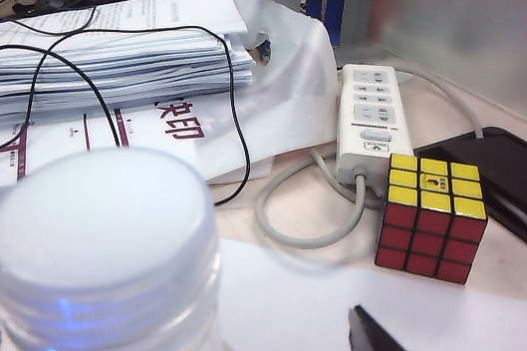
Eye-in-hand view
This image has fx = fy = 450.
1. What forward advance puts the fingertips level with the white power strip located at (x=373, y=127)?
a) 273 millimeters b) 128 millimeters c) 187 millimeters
a
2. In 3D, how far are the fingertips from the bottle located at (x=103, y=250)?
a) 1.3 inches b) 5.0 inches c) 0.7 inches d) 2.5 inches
a
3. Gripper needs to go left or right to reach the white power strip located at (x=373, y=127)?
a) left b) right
b
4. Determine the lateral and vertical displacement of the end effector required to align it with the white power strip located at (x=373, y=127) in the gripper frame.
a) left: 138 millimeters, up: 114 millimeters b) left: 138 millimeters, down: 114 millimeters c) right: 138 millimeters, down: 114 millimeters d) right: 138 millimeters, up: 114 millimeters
c
